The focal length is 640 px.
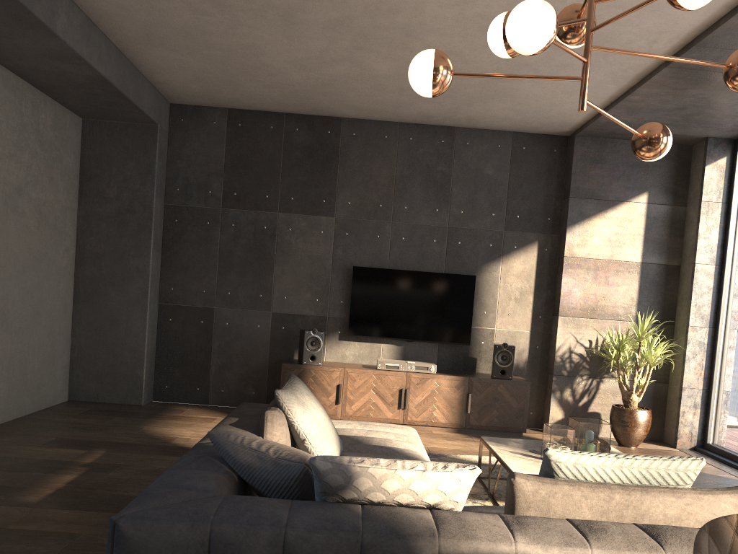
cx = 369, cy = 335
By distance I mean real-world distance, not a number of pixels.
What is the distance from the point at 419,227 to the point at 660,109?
242 cm

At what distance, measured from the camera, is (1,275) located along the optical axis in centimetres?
497

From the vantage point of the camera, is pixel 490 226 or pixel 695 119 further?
pixel 490 226

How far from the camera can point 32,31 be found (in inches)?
160

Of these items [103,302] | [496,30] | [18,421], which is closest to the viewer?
[496,30]

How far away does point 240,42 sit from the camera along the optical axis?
4.76 meters

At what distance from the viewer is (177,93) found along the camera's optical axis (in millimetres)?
6121

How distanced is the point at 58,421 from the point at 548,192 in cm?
513

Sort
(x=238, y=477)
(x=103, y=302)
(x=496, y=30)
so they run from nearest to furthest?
1. (x=238, y=477)
2. (x=496, y=30)
3. (x=103, y=302)

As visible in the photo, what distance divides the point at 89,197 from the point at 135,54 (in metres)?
1.62

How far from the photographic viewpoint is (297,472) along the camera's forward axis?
6.59ft

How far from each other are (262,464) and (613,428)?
15.9 feet

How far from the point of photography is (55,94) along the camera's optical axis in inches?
214

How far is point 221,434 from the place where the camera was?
2291 mm

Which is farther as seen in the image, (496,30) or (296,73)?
(296,73)

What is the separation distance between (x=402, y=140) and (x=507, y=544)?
5416mm

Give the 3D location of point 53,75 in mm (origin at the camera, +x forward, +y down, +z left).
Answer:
(4908, -2003, 2431)

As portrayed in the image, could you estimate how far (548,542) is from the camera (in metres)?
1.77

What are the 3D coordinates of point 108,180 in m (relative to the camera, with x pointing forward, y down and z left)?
(6.20, -1.50, 2.54)

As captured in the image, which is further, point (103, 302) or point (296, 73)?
point (103, 302)

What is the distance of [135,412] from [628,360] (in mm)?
4696

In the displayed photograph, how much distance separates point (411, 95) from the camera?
18.6ft

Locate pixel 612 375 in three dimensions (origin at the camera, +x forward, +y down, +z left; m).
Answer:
(6.49, 0.41, -2.48)
